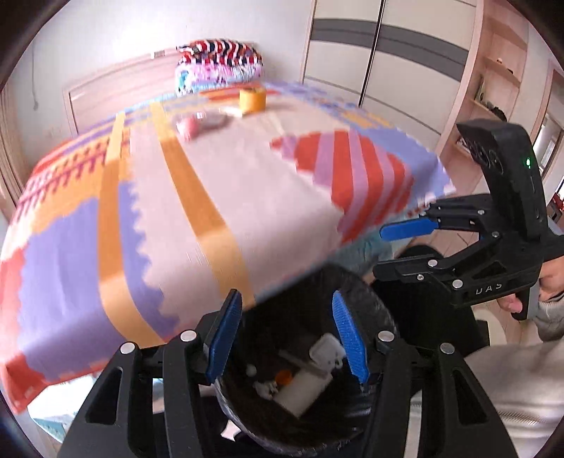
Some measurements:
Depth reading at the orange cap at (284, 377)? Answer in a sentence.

The depth of the orange cap at (284, 377) is 31.6 centimetres.

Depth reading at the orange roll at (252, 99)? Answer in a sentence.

The depth of the orange roll at (252, 99) is 30.6 centimetres.

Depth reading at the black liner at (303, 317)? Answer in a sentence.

The depth of the black liner at (303, 317) is 34.7 centimetres.

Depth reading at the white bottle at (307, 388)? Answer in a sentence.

The depth of the white bottle at (307, 388) is 29.6 centimetres.

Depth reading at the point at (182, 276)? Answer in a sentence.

The depth of the point at (182, 276) is 13.7 centimetres.

